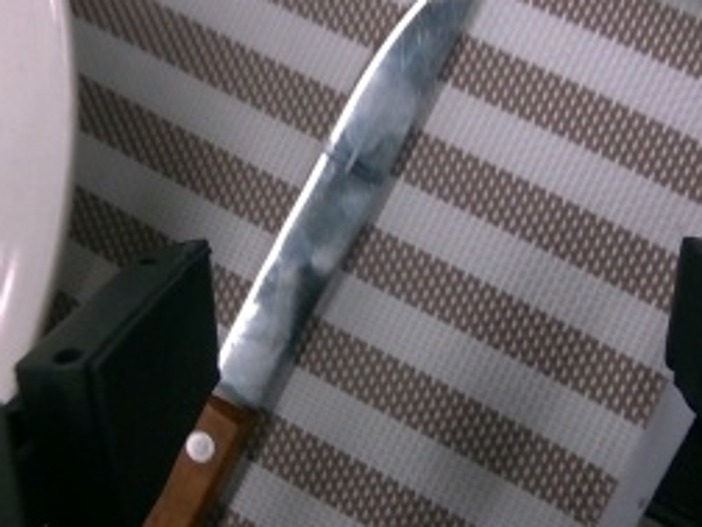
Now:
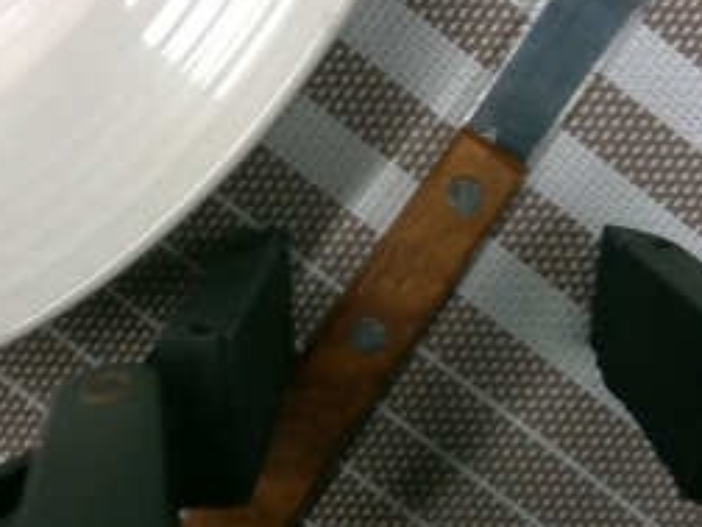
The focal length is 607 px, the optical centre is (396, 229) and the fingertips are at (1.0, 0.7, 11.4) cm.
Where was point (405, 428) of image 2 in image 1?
out of view
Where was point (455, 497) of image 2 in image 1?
out of view
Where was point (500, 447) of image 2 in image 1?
out of view
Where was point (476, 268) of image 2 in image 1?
[244, 489]
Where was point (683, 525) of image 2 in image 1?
out of view
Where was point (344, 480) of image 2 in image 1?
out of view
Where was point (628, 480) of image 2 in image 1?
out of view
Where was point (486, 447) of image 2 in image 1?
out of view
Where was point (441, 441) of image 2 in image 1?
out of view
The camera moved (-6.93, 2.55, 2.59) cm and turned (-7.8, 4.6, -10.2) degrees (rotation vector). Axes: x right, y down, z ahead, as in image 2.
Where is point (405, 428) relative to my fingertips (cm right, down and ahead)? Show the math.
Match in image 1: out of view, so can't triangulate
Depth: about 11.9 cm
Right of the camera = (x - centre x) * depth / focal length = (405 - 396) * 11.9 / 607 = 0.2 cm
Down from the camera = (y - centre y) * depth / focal length = (428 - 229) * 11.9 / 607 = 3.9 cm
Offset = (right, down, depth) - fingertips = (0.2, 3.9, 11.9) - (1.0, 0.7, 11.4) = (-0.8, 3.2, 0.5) cm
Between the fingers? no
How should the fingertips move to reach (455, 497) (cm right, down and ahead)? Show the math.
Match in image 1: out of view, so can't triangulate
Depth: about 12.0 cm
Right of the camera = (x - centre x) * depth / focal length = (455 - 396) * 12.0 / 607 = 1.2 cm
Down from the camera = (y - centre y) * depth / focal length = (497 - 229) * 12.0 / 607 = 5.3 cm
Offset = (right, down, depth) - fingertips = (1.2, 5.3, 12.0) - (1.0, 0.7, 11.4) = (0.2, 4.6, 0.6) cm
Between the fingers? no
